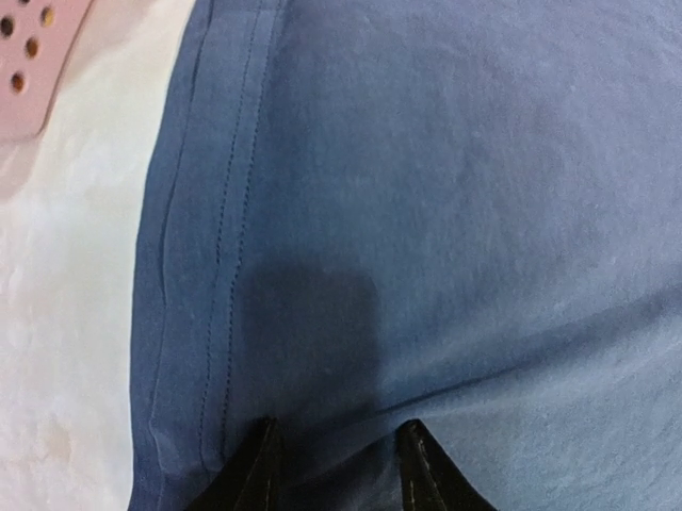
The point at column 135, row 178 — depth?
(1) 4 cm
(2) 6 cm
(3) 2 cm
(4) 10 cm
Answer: (4)
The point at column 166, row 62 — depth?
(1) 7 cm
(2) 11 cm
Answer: (2)
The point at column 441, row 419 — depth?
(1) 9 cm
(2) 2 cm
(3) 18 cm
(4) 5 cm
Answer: (1)
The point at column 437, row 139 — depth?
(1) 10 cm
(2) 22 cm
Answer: (1)
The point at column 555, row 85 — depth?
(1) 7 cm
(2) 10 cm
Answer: (2)
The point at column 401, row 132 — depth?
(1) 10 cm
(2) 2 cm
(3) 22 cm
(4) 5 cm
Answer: (1)
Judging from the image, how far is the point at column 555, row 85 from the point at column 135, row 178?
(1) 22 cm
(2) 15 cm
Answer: (2)
